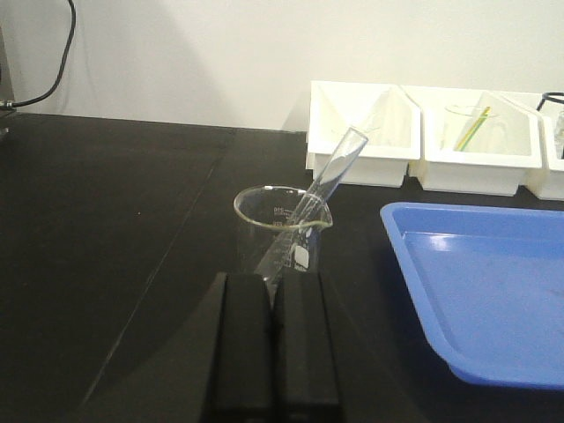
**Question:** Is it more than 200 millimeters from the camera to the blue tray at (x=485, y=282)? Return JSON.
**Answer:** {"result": true}

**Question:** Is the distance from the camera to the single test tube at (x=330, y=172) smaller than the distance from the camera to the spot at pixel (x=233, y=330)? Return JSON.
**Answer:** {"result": false}

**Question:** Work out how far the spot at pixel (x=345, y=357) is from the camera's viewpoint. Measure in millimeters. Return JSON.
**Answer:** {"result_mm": 81}

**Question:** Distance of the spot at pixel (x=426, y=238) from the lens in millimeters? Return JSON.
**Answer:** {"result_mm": 492}

